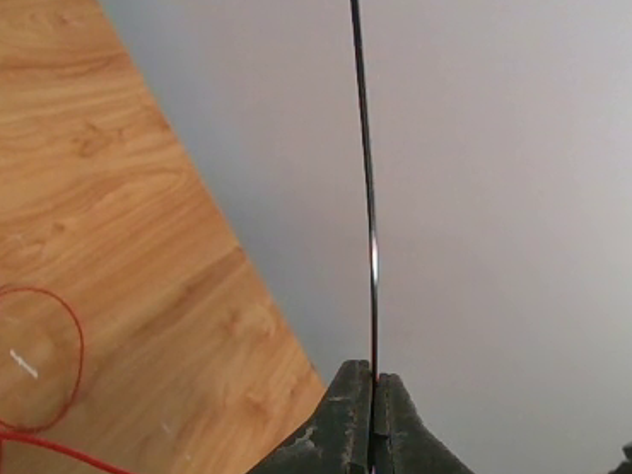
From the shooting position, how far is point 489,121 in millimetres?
773

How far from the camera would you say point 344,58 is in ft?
2.621

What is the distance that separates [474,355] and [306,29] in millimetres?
456

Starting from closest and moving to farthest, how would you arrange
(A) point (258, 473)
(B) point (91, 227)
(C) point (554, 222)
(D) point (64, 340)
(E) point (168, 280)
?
(A) point (258, 473) → (D) point (64, 340) → (B) point (91, 227) → (E) point (168, 280) → (C) point (554, 222)

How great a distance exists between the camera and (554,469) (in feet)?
2.851

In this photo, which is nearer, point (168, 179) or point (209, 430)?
point (209, 430)

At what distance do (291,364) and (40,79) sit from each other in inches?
16.19

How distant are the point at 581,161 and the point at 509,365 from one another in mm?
279

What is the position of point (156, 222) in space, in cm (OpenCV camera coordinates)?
(-16.2, -1.3, 70.3)

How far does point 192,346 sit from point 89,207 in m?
0.162

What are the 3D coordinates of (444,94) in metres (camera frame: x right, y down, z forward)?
(0.150, -0.164, 0.778)

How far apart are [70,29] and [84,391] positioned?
1.287 ft

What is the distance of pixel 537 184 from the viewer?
2.550 ft

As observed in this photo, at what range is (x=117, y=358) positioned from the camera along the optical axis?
1.853 feet

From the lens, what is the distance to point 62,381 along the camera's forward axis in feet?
1.656

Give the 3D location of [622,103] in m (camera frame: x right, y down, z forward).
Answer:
(0.340, -0.149, 0.727)

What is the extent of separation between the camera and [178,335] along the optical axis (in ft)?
2.136

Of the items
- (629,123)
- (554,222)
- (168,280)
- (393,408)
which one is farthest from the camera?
(554,222)

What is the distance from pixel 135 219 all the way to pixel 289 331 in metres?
0.264

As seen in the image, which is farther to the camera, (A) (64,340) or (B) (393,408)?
(A) (64,340)

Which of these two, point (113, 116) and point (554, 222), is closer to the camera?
point (113, 116)

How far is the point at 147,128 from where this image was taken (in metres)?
0.767

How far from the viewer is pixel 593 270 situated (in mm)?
787
